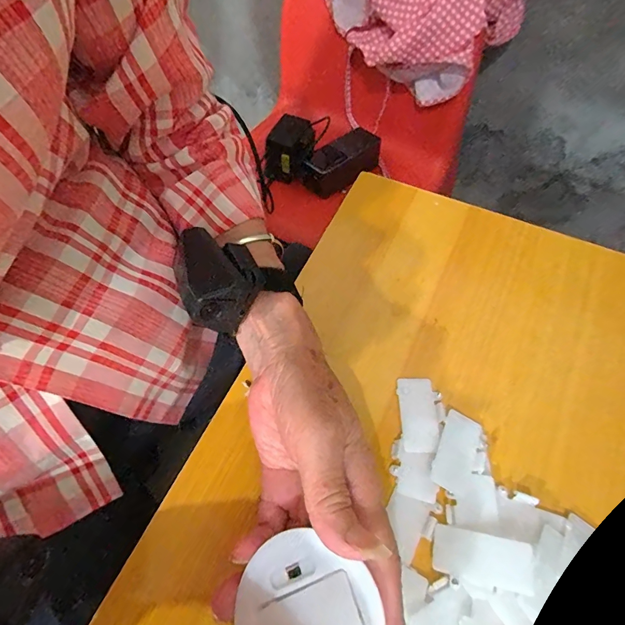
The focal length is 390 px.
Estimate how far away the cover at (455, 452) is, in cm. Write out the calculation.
Edge pixels: (472, 420), (450, 493)
Actual size ≈ 4.7 cm
Apparent size = √((472 - 450)² + (493 - 420)²) = 76 px
Distance = focal length · actual size / apparent size = 390 · 4.7 / 76 = 24.1 cm
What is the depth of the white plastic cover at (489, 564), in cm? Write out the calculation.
Edge pixels: (433, 549), (533, 572)
Actual size ≈ 5.4 cm
Apparent size = √((533 - 433)² + (572 - 549)²) = 103 px
Distance = focal length · actual size / apparent size = 390 · 5.4 / 103 = 20.4 cm
